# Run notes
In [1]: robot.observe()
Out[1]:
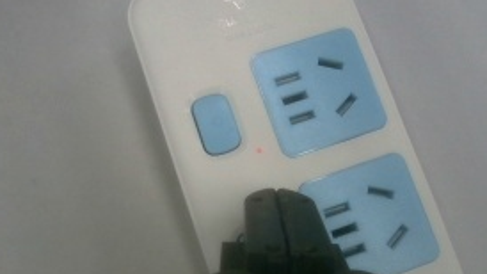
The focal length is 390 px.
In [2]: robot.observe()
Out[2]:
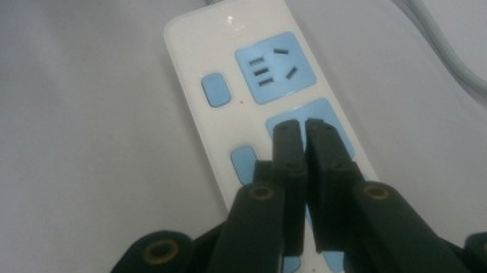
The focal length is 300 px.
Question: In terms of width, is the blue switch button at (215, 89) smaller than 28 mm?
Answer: Yes.

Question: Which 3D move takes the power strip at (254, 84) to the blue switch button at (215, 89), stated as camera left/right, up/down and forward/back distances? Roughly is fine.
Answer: 19 mm to the left; 2 mm down; 1 mm back.

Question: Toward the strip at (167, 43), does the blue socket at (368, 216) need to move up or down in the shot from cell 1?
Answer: Up.

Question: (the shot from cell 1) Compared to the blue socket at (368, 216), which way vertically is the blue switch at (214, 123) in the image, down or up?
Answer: Up.

